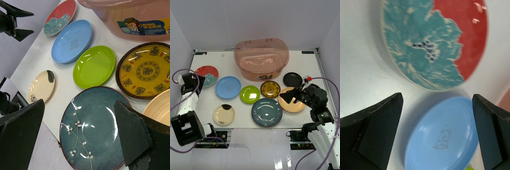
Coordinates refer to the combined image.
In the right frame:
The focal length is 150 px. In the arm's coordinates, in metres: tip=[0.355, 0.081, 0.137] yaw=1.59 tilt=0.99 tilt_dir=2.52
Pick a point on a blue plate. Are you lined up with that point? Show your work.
Blue plate: at (442, 136)
Spot straight below the gripper: (390, 82)
Error right in the image ~ 0.108 m
Error up in the image ~ -0.128 m
Image right, in the arm's axes = (cos(yaw), sin(yaw)) = (cos(1.59), sin(1.59)) = (-0.019, 1.000)
Image up, in the arm's axes = (-sin(yaw), cos(yaw)) = (-1.000, -0.019)
Move = error right * image right + error up * image up = 0.108 * (-0.019, 1.000) + (-0.128) * (-1.000, -0.019) = (0.126, 0.110) m
Target = tip + move = (0.355, 0.081) + (0.126, 0.110) = (0.481, 0.191) m
Distance to move = sqrt(0.126**2 + 0.110**2) = 0.167 m
Lined up (within 0.02 m)? 0.167 >= 0.02, so no
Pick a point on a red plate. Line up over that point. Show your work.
Red plate: at (433, 37)
Spot straight below the gripper: (390, 82)
Error right in the image ~ 0.076 m
Error up in the image ~ 0.074 m
Image right, in the arm's axes = (cos(yaw), sin(yaw)) = (cos(1.59), sin(1.59)) = (-0.019, 1.000)
Image up, in the arm's axes = (-sin(yaw), cos(yaw)) = (-1.000, -0.019)
Move = error right * image right + error up * image up = 0.076 * (-0.019, 1.000) + 0.074 * (-1.000, -0.019) = (-0.075, 0.075) m
Target = tip + move = (0.355, 0.081) + (-0.075, 0.075) = (0.280, 0.156) m
Distance to move = sqrt((-0.075)**2 + 0.075**2) = 0.106 m
Already lined up (within 0.02 m)? 0.106 >= 0.02, so no
